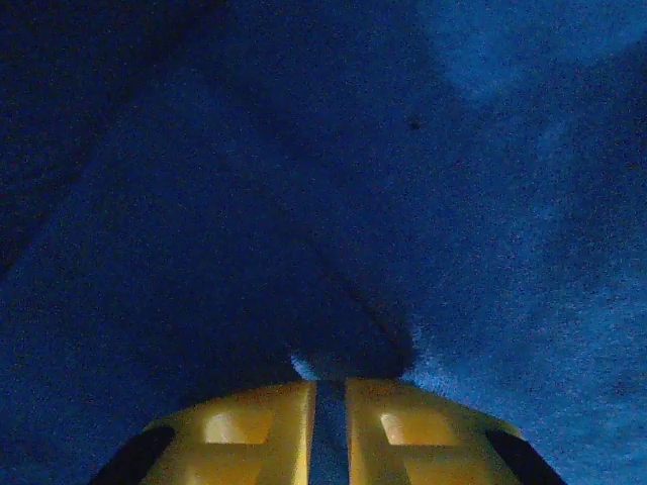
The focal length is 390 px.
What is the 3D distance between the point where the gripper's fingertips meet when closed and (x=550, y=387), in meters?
0.060

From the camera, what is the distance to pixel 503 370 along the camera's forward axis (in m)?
0.101

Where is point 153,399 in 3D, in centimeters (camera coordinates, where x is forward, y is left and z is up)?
(8.6, 3.7, -3.5)

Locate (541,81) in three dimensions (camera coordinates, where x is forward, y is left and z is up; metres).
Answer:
(0.080, -0.045, 0.033)

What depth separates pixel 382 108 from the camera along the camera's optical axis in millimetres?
76

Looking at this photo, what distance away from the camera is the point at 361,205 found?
81 mm

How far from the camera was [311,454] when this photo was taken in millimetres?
100

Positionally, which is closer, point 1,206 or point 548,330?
point 1,206

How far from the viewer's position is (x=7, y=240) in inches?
2.67

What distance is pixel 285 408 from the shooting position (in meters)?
0.069

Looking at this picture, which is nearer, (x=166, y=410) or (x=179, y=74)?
(x=179, y=74)

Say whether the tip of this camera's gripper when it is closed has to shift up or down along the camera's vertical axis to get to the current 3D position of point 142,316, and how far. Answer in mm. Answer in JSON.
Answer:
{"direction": "up", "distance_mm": 19}

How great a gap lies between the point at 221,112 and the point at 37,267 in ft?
0.143

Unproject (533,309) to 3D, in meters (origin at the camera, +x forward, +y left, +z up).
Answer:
(0.096, -0.051, -0.017)

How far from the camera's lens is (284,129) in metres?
0.073

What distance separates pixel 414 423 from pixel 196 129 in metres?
0.065

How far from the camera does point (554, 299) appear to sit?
0.310ft

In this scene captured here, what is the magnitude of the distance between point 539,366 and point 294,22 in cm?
9.8

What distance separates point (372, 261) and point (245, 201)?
1.19 inches

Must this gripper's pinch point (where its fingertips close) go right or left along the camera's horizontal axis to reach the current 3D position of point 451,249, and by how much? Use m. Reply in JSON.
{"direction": "right", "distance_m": 0.028}

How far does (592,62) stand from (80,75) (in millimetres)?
95

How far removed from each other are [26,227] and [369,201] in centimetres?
6.3

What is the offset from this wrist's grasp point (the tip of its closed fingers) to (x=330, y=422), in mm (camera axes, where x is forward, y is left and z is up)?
(5, 0, -11)

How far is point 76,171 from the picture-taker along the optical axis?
0.067m

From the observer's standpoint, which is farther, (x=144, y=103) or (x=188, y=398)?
(x=188, y=398)
